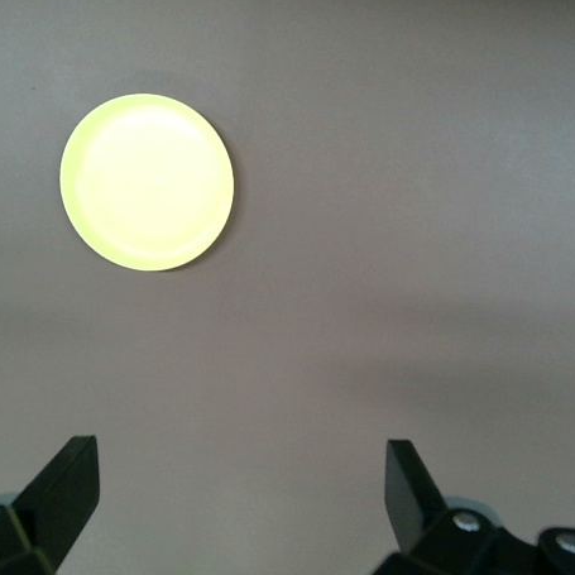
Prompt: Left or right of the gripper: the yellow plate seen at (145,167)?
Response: That's left.

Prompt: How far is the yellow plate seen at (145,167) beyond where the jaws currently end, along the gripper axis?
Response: Roughly 383 millimetres.

